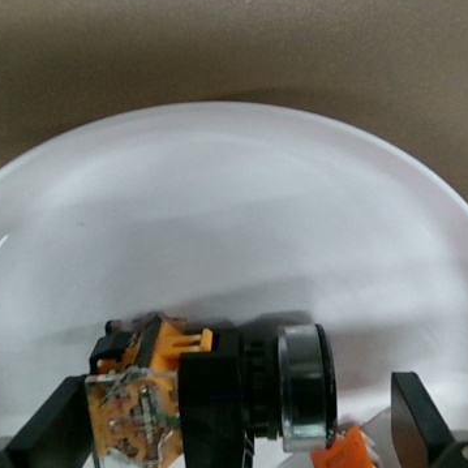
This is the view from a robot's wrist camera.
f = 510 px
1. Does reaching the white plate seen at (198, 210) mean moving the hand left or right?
Left, judging by the image.
